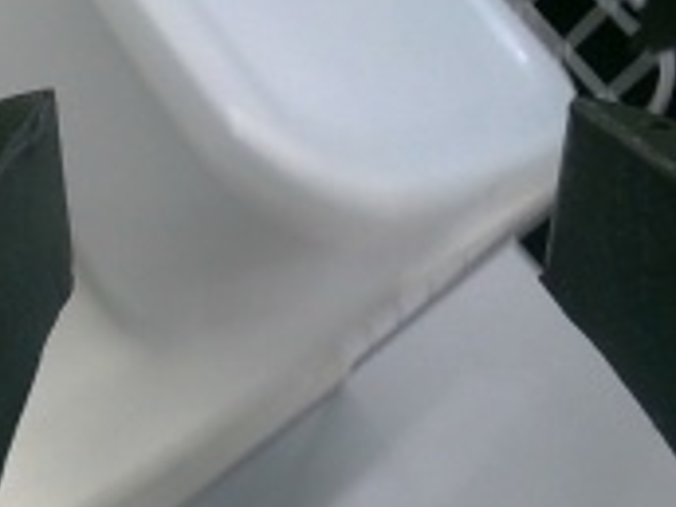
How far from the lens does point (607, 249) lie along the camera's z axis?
0.103m

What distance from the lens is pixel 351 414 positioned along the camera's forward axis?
0.469 meters

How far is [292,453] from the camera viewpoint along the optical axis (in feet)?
1.425

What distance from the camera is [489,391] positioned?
0.542m

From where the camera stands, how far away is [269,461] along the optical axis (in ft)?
1.389

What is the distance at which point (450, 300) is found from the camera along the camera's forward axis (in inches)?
22.38

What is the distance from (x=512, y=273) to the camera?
0.628m
